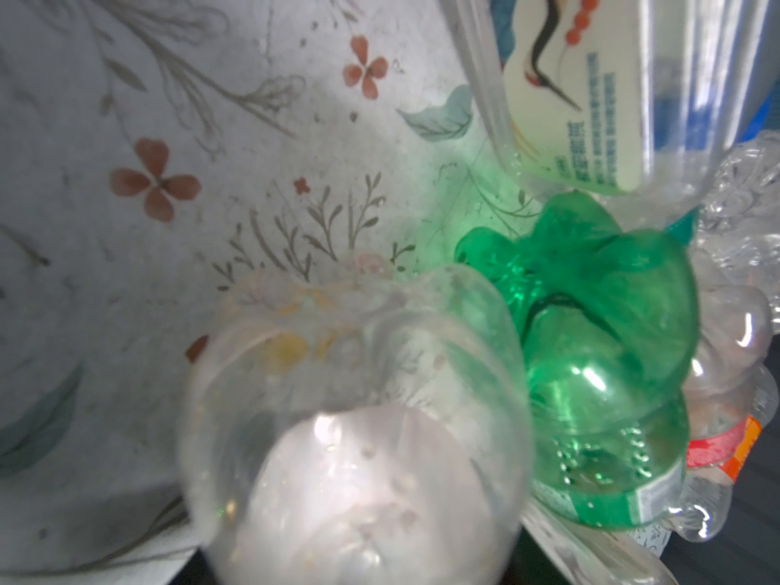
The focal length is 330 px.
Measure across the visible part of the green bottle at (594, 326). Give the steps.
Actual size ~ 10.8 cm
Edge pixels: (551, 198), (658, 518)
Apparent size = sqrt((658 - 551)**2 + (518 - 198)**2) = 337 px
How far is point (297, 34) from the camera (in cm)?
7.3
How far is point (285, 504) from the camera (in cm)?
6.4
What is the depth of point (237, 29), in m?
0.067
